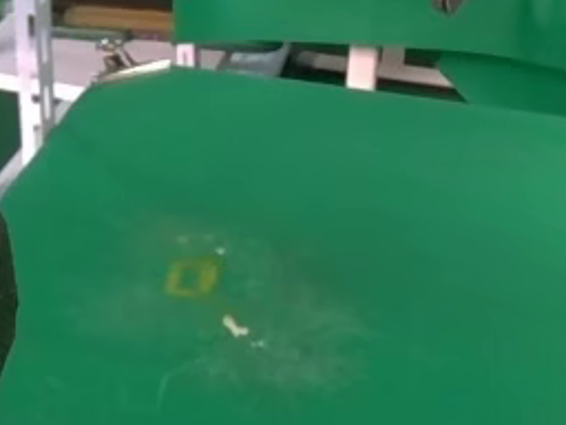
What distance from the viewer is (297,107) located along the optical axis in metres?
0.828

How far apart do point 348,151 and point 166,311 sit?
23.8cm

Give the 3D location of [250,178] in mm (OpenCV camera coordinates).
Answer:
(-25, -27, 740)

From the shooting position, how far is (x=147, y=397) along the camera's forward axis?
549mm

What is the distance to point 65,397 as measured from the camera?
544mm

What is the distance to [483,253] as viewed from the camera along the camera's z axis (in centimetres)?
68.6

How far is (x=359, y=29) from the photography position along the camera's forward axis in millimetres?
1425

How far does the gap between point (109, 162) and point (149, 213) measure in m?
0.074

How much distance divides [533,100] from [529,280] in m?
0.825

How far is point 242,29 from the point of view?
143.4 cm

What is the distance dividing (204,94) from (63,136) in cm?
13.5

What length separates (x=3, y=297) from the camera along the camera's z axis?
0.476 feet

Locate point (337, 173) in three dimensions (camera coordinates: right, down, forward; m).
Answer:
(0.041, -0.031, 0.752)

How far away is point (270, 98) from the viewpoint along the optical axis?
0.834m

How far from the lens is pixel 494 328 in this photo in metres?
0.620

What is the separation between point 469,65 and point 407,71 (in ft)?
0.957

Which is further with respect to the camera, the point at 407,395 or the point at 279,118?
the point at 279,118

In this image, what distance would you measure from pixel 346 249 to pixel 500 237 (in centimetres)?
11.5

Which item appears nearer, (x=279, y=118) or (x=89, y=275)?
(x=89, y=275)

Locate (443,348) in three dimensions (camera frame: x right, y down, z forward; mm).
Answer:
(98, 83, 601)

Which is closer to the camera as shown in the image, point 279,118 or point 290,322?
point 290,322
